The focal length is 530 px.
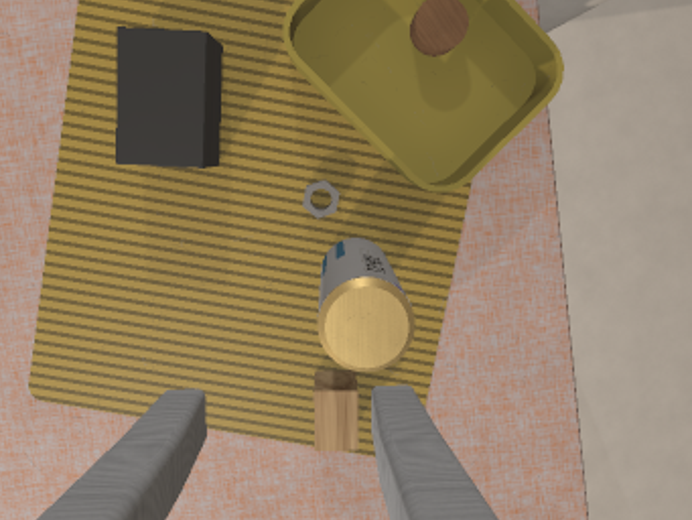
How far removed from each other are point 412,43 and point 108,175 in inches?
9.96

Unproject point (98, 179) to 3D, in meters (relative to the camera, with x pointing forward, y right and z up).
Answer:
(0.397, -0.191, 0.064)

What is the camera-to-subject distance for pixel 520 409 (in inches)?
17.69

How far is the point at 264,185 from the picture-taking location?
15.83 inches

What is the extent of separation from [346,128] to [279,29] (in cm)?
9.0

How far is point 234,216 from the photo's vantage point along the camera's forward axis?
407 mm

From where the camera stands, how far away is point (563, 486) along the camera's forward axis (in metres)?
0.47

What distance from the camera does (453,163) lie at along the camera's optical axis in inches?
15.75

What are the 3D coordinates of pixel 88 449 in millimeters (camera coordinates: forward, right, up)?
(445, -211, -151)

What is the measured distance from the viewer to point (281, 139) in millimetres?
395

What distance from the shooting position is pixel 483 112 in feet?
1.29

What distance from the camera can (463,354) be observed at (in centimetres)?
43.8
